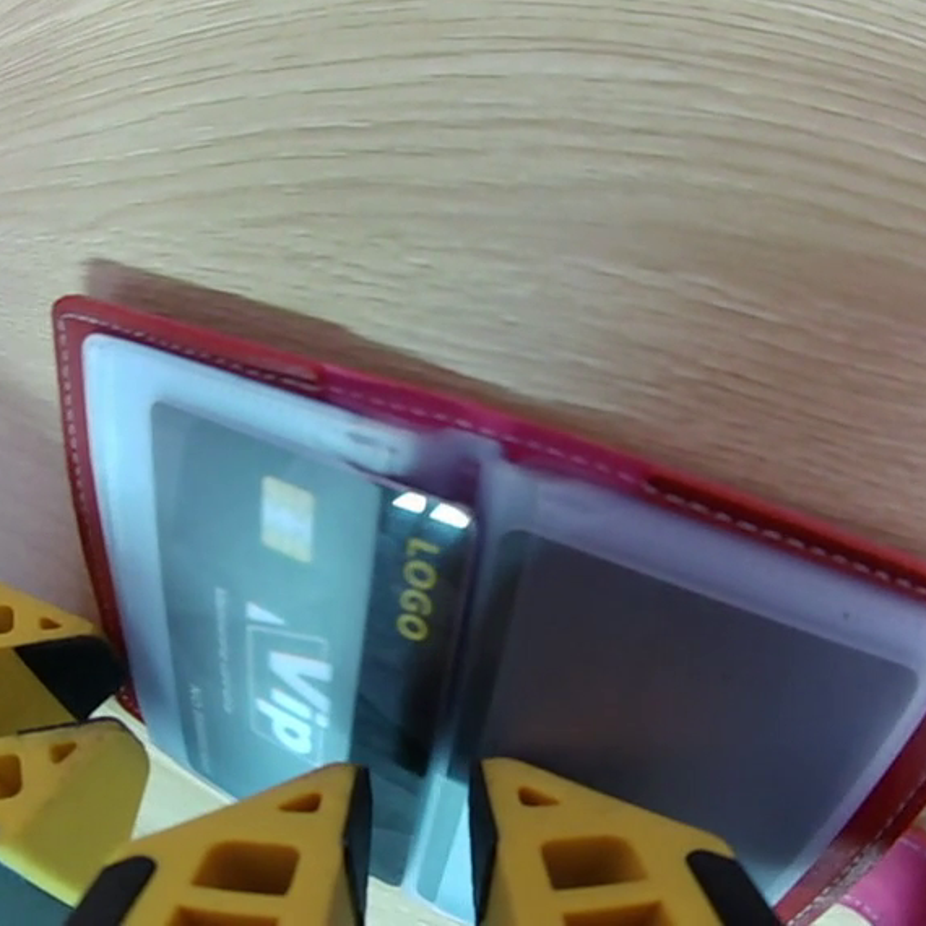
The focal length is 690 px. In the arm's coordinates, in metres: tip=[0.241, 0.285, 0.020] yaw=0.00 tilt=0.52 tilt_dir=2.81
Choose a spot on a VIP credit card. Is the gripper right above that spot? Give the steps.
VIP credit card: at (314, 577)
Where the gripper would land: (444, 769)
Gap right in the picture ≈ -0.020 m
Gap up in the picture ≈ 0.029 m
Picture right, in the arm's axes = (cos(yaw), sin(yaw)) = (cos(0.00), sin(0.00)) = (1.000, 0.000)
Picture up, in the arm's axes = (-sin(yaw), cos(yaw)) = (0.000, 1.000)
Move = gap right × picture right + gap up × picture up = -0.020 × (1.000, 0.000) + 0.029 × (0.000, 1.000) = (-0.020, 0.029) m
New position = tip + move = (0.241, 0.285) + (-0.020, 0.029) = (0.221, 0.314) m
Length of the move = √((-0.020)² + 0.029²) = 0.035 m
Lined up (within 0.02 m)? 0.035 ≥ 0.02, so no
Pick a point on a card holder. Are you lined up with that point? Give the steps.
Card holder: at (679, 642)
Where the gripper would land: (444, 769)
Gap right in the picture ≈ 0.029 m
Gap up in the picture ≈ 0.031 m
Picture right, in the arm's axes = (cos(yaw), sin(yaw)) = (cos(0.00), sin(0.00)) = (1.000, 0.000)
Picture up, in the arm's axes = (-sin(yaw), cos(yaw)) = (0.000, 1.000)
Move = gap right × picture right + gap up × picture up = 0.029 × (1.000, 0.000) + 0.031 × (0.000, 1.000) = (0.029, 0.031) m
New position = tip + move = (0.241, 0.285) + (0.029, 0.031) = (0.270, 0.316) m
Length of the move = √(0.029² + 0.031²) = 0.042 m
Lined up (within 0.02 m)? 0.042 ≥ 0.02, so no
